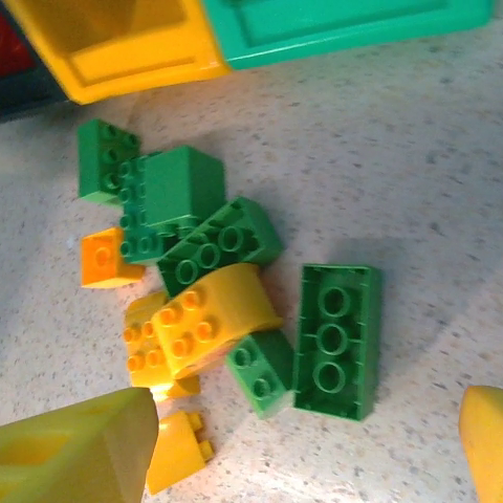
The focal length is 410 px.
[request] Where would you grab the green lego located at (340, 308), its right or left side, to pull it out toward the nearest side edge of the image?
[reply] right
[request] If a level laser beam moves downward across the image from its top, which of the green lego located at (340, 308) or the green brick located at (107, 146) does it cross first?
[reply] the green brick
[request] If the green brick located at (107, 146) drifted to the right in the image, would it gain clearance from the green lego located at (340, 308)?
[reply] no
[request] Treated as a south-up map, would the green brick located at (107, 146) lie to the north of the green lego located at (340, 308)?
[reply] no
